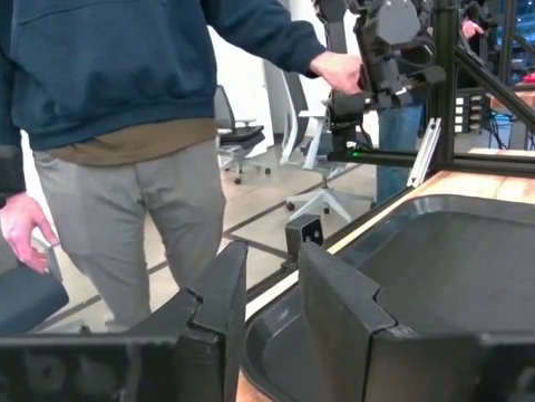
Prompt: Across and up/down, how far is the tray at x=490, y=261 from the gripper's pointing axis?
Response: 27 cm right, 15 cm down.

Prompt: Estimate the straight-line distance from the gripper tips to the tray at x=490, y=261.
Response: Roughly 41 cm.

